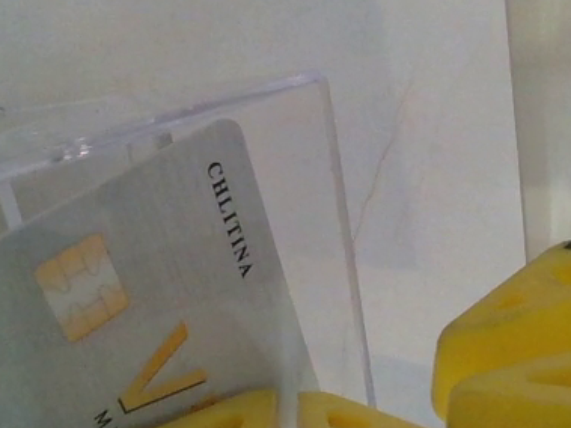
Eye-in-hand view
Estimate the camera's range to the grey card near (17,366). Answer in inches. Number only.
2.6

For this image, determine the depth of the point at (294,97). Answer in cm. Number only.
20.5

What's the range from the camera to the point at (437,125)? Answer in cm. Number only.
32.2

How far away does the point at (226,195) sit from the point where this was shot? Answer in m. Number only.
0.080

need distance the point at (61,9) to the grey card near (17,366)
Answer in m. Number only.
0.089

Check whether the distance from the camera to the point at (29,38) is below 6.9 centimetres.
no

